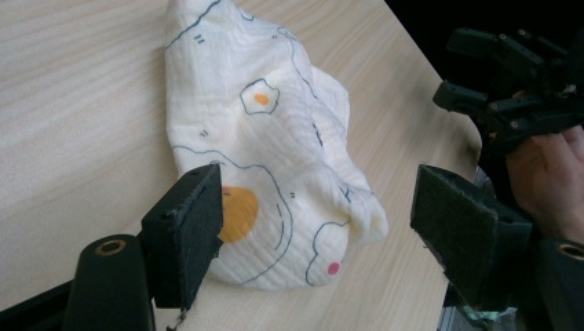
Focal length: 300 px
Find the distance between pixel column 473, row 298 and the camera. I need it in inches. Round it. 3 inches.
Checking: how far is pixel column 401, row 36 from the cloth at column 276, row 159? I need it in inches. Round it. 12 inches.
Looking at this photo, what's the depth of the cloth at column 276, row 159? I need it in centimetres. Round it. 16 centimetres.
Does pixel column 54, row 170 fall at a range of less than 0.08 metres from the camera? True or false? False.
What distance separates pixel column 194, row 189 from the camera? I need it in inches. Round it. 3 inches.
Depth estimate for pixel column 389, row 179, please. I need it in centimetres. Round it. 27 centimetres.
